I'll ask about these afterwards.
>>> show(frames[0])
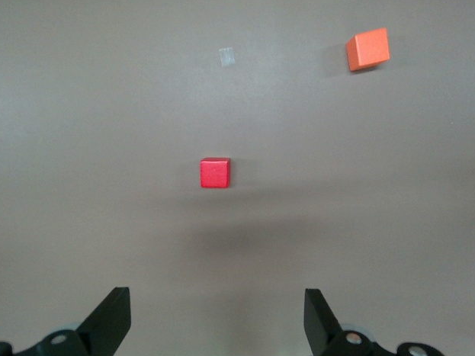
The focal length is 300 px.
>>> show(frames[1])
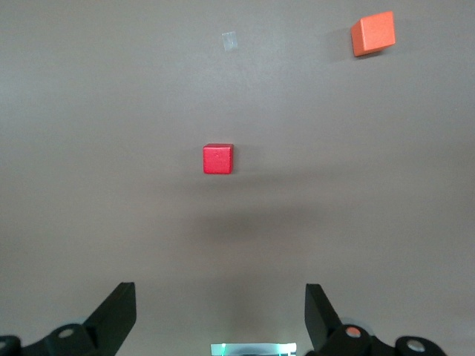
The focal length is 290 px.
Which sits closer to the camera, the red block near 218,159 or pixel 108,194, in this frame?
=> the red block near 218,159
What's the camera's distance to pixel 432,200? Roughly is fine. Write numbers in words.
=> fifty-five centimetres
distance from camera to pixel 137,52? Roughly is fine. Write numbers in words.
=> fifty-two centimetres
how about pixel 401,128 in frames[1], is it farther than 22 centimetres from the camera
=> yes
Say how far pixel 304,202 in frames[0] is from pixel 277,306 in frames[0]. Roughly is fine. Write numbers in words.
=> twenty-three centimetres
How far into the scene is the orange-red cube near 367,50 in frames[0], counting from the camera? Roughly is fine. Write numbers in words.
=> forty-seven centimetres
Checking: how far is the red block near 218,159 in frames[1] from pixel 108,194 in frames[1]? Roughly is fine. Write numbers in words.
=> twenty-five centimetres
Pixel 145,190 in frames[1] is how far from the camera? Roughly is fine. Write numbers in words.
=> fifty-eight centimetres
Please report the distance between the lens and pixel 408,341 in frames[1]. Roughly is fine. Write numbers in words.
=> ten centimetres
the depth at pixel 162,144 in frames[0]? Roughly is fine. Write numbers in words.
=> fifty-seven centimetres
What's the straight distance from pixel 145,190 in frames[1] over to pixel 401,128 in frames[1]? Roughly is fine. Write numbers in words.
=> fifty-one centimetres
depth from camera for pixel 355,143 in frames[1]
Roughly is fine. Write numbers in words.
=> fifty-four centimetres
